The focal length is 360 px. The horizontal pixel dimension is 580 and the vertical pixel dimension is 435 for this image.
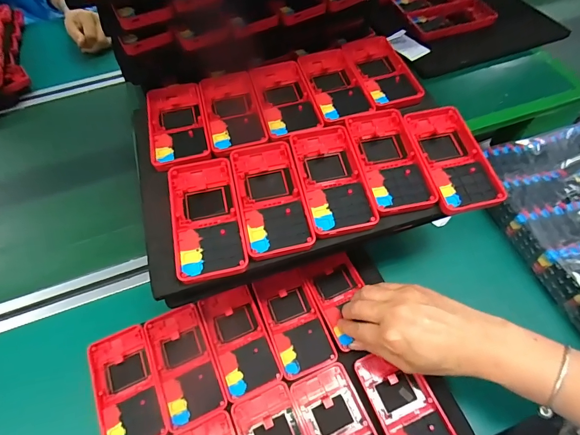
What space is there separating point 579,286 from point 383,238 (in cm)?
22.2

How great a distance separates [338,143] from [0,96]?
72.7cm

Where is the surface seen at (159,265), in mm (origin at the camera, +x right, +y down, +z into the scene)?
(-117, 43, 321)

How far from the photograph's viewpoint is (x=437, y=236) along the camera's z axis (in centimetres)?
48.9

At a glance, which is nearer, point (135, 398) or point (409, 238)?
point (135, 398)

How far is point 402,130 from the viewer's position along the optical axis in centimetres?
38.4

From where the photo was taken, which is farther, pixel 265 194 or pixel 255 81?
pixel 255 81

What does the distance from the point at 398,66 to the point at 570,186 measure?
0.277 metres

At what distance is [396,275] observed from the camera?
18.94 inches

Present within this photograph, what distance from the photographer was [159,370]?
0.388 metres

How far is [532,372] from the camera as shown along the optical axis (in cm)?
29.9

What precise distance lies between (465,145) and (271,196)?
214 mm

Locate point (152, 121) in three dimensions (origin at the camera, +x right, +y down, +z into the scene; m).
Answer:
(-0.157, -0.110, 0.407)

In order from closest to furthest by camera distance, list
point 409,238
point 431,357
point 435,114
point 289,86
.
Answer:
point 431,357 < point 435,114 < point 289,86 < point 409,238

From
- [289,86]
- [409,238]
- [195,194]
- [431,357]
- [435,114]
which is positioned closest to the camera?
[431,357]

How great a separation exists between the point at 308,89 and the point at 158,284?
0.276 metres

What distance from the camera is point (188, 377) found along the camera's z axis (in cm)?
38.3

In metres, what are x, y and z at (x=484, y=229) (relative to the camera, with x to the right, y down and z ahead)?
(0.266, 0.016, 0.488)

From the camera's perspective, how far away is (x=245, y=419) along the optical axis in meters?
0.362

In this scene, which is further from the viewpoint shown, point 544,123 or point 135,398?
point 544,123

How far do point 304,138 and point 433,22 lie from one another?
35.2 cm

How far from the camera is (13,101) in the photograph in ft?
2.375

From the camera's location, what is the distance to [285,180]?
0.367m
